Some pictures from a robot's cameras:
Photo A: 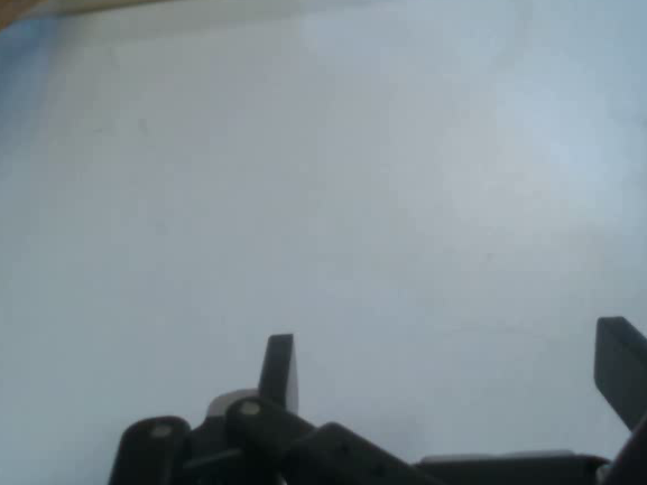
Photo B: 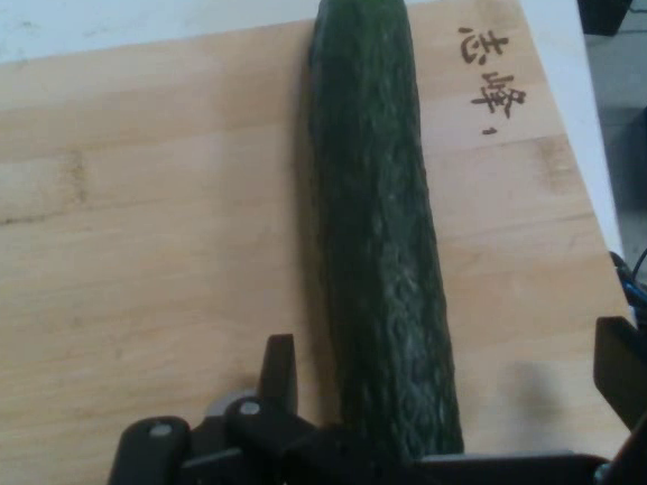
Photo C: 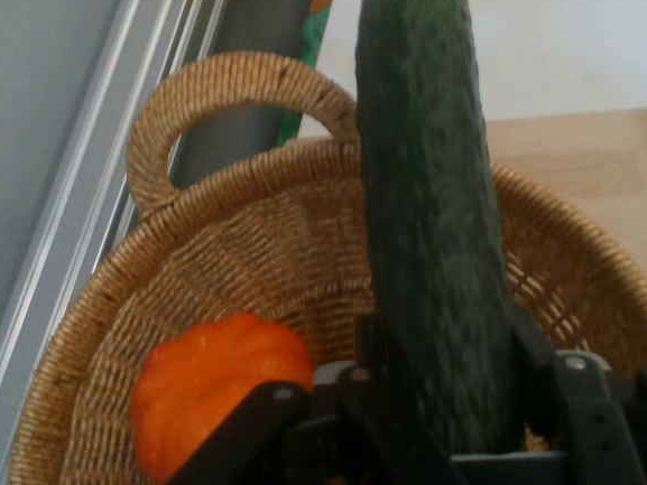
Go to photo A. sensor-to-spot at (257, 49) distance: 330 millimetres
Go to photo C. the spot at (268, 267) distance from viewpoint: 292 millimetres
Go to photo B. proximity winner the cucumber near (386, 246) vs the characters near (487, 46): the cucumber
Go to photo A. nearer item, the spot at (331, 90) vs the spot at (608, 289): the spot at (608, 289)
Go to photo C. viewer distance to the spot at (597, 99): 363 millimetres
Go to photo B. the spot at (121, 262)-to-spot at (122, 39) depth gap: 54 millimetres
